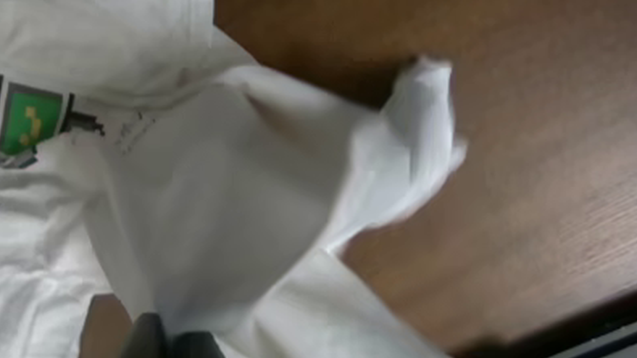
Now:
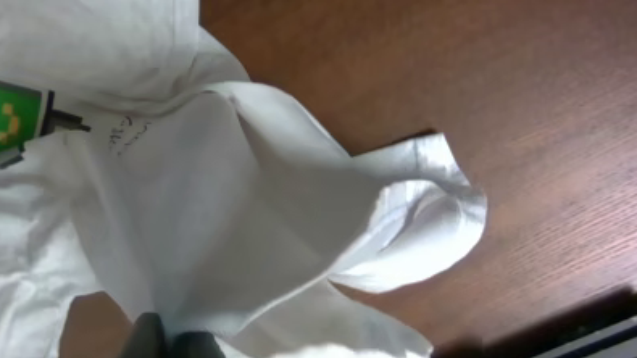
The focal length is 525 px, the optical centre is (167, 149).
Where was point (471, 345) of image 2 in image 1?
[494, 343]
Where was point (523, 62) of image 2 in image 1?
[538, 56]
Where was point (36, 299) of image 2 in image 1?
[57, 295]
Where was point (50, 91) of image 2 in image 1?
[71, 93]
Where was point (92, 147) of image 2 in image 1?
[112, 147]
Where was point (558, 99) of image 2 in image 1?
[575, 92]
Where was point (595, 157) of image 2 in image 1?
[616, 150]
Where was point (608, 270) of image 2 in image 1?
[633, 265]
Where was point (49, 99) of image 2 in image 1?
[69, 101]
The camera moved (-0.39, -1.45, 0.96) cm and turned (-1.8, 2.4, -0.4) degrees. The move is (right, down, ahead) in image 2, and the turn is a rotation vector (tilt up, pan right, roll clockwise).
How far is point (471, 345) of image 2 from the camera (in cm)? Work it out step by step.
Same point in image 1: (494, 343)
Lens distortion: small
Corrected for the turn = (494, 343) rotated by (1.8, -2.4, 0.4) degrees = (460, 322)
Parallax in y = 322 - 345 = -23 px
Pixels from centre = 322 - 149 = 173 px
Depth = (focal length × move down - pixels from centre × move ahead) / parallax = (525 × (-1.45) - 173 × 0.96) / (-23) = (-761.25 - 166.08) / (-23) = -927.33 / (-23) = 40.3 cm
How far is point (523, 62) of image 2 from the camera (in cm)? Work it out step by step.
Same point in image 1: (538, 56)
Lens distortion: small
Corrected for the turn = (538, 56) rotated by (1.8, -2.4, 0.4) degrees = (509, 44)
Parallax in y = 44 - 62 = -18 px
Pixels from centre = 44 - 149 = -105 px
Depth = (focal length × move down - pixels from centre × move ahead) / parallax = (525 × (-1.45) - (-105) × 0.96) / (-18) = (-761.25 - (-100.8)) / (-18) = -660.45 / (-18) = 36.7 cm
